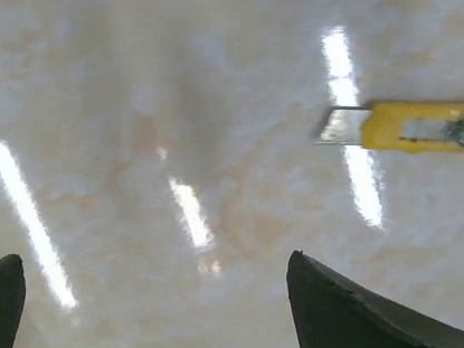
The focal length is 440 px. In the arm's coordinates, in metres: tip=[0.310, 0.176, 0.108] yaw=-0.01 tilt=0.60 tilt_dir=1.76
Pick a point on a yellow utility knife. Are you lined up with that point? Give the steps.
Yellow utility knife: at (404, 127)
Spot straight below the gripper: (183, 192)
Error right in the image ≈ 0.107 m
Error up in the image ≈ 0.039 m
Image right, in the arm's axes = (cos(yaw), sin(yaw)) = (cos(-0.01), sin(-0.01)) = (1.000, -0.010)
Image up, in the arm's axes = (-sin(yaw), cos(yaw)) = (0.010, 1.000)
Move = error right × image right + error up × image up = 0.107 × (1.000, -0.010) + 0.039 × (0.010, 1.000) = (0.107, 0.038) m
New position = tip + move = (0.310, 0.176) + (0.107, 0.038) = (0.417, 0.214) m
Length of the move = √(0.107² + 0.038²) = 0.114 m
Lined up (within 0.02 m)? 0.114 ≥ 0.02, so no
